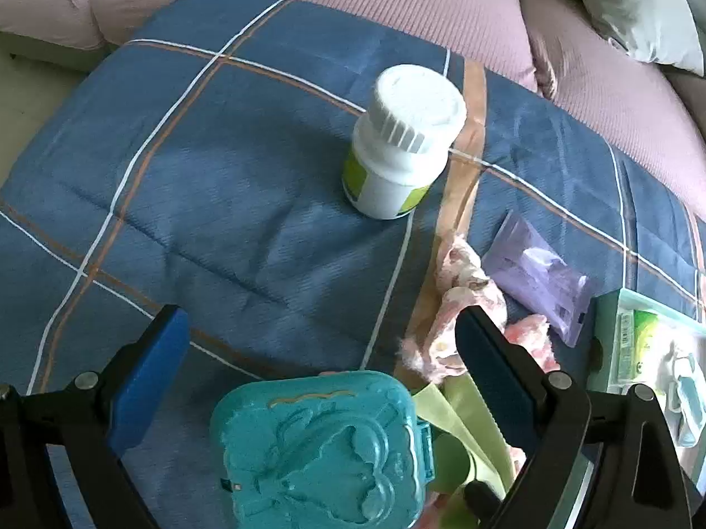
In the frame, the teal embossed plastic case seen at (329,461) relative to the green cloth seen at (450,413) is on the left.
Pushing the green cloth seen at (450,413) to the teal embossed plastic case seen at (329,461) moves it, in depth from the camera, closer
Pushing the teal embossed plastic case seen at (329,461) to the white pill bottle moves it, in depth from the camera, farther
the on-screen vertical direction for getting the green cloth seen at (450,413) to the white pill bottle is up
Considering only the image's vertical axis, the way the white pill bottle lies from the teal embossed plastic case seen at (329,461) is up.
